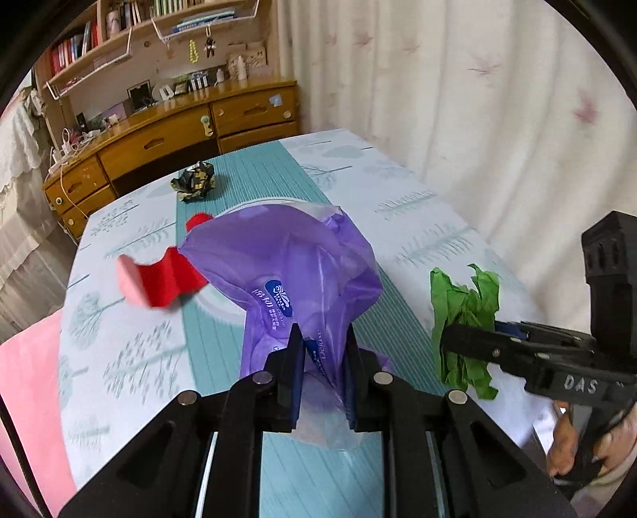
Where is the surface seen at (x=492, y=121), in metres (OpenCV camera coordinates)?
(0.273, -0.230, 0.255)

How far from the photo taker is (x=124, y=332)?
0.714 feet

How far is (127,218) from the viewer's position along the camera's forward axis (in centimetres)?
34.4

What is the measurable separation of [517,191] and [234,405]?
42.3cm

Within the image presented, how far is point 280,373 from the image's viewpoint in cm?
8.1

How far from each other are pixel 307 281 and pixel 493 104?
1.305 ft

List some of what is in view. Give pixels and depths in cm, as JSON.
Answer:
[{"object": "dark crumpled wrapper", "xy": [195, 181], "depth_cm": 32.1}, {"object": "folded red paper", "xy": [167, 275], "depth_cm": 25.4}, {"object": "table", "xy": [418, 223], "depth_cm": 32.2}, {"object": "purple plastic wrapper", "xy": [291, 275], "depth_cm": 10.1}, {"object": "wooden dresser", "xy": [159, 140], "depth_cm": 68.4}]

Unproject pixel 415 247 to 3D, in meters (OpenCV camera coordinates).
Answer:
(0.125, -0.028, 0.295)

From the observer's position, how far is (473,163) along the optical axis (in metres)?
0.332

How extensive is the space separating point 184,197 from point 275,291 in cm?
32.8

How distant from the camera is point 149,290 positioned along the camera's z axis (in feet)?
0.770

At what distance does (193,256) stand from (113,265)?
31.0 centimetres

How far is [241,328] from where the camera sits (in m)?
0.229

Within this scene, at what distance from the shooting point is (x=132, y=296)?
0.212m

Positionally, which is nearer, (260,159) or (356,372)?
(356,372)

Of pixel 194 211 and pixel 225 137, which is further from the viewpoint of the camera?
pixel 225 137

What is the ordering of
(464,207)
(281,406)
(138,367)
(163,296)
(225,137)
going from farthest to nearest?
(225,137), (464,207), (163,296), (138,367), (281,406)

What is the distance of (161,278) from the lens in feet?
0.835
